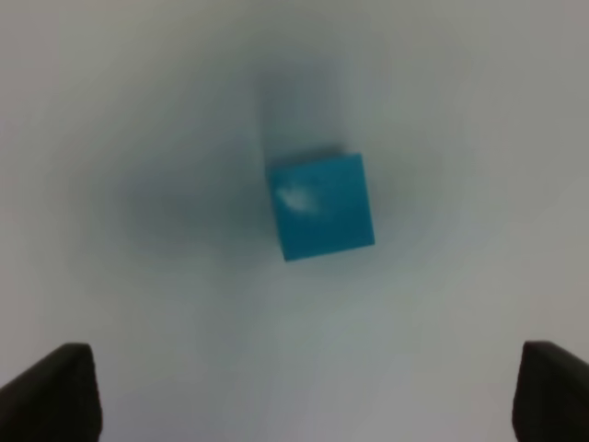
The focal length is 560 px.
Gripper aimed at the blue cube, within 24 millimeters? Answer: yes
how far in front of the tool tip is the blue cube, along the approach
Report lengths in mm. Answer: 120 millimeters
